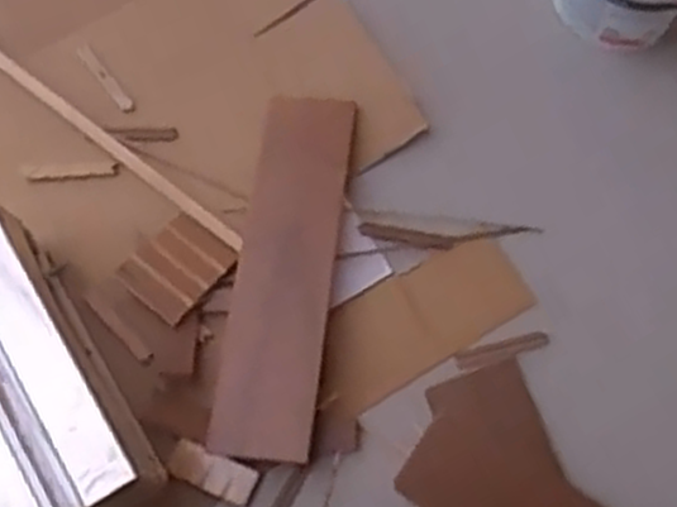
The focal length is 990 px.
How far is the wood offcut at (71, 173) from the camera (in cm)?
138.5
